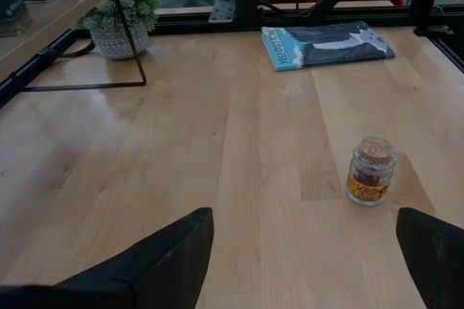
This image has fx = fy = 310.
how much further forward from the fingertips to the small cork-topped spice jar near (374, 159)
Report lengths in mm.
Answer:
160 mm
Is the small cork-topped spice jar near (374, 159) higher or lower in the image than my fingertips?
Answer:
higher
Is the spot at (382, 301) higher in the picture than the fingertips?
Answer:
no
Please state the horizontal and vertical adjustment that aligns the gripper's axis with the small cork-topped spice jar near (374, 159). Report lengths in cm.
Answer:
7.4 cm to the right, then 2.9 cm down
